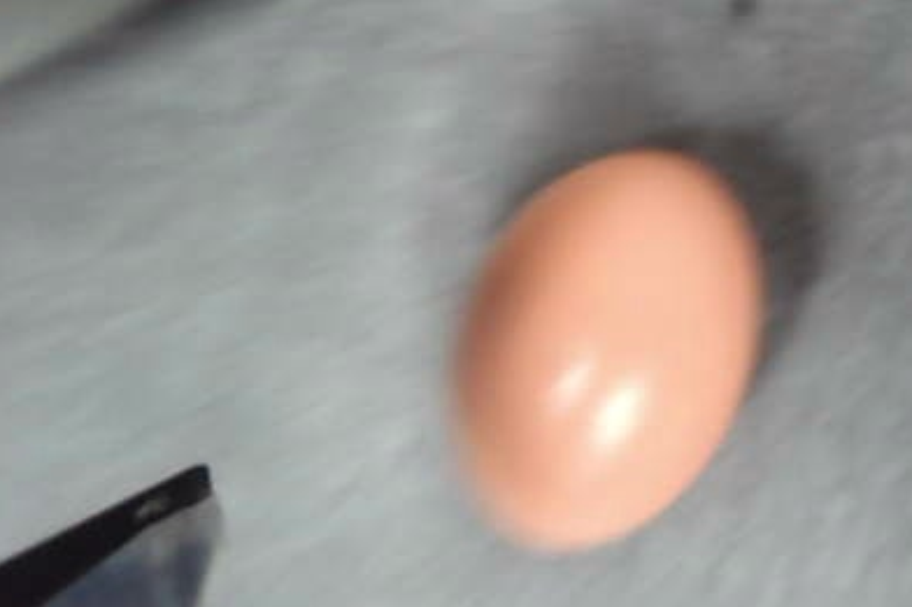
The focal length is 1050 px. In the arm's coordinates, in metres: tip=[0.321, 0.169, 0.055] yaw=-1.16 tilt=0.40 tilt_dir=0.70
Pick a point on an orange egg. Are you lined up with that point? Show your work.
Orange egg: at (608, 343)
Where the gripper would land: (596, 480)
Offset right in the picture ≈ 0.001 m
Offset up in the picture ≈ 0.019 m
Picture right, in the arm's axes = (cos(yaw), sin(yaw)) = (cos(-1.16), sin(-1.16)) = (0.399, -0.917)
Picture up, in the arm's axes = (-sin(yaw), cos(yaw)) = (0.917, 0.399)
Move = offset right * picture right + offset up * picture up = 0.001 * (0.399, -0.917) + 0.019 * (0.917, 0.399) = (0.018, 0.007) m
New position = tip + move = (0.321, 0.169) + (0.018, 0.007) = (0.339, 0.176) m
Distance to move = sqrt(0.018^2 + 0.007^2) = 0.019 m
Lined up (within 0.02 m)? 0.019 < 0.02, so yes
